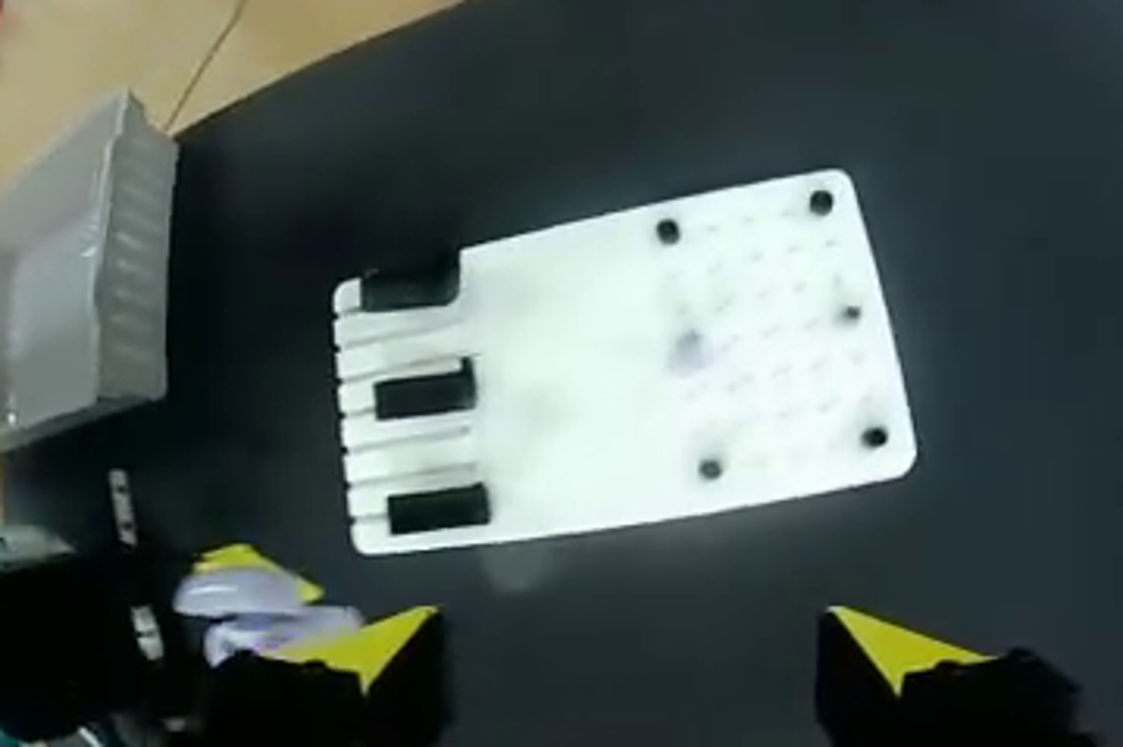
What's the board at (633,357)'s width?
Close to 15.9 cm.
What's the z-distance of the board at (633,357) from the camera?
I'd say 32.8 cm.
